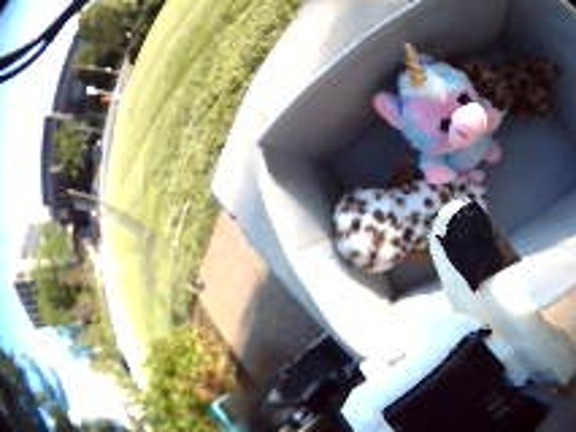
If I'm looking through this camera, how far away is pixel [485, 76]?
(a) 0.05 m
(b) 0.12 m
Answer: (b)
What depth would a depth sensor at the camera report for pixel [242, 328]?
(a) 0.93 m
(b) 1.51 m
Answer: (b)
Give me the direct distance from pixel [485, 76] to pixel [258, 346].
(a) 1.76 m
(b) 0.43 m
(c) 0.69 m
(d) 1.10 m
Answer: (a)
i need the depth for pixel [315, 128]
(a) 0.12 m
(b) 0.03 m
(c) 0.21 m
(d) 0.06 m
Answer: (c)
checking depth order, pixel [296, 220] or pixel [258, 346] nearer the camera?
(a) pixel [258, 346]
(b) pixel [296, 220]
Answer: (b)
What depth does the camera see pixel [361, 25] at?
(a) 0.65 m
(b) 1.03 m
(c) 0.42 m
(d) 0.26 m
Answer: (d)
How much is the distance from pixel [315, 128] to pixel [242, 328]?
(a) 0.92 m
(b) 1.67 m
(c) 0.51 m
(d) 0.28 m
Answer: (b)
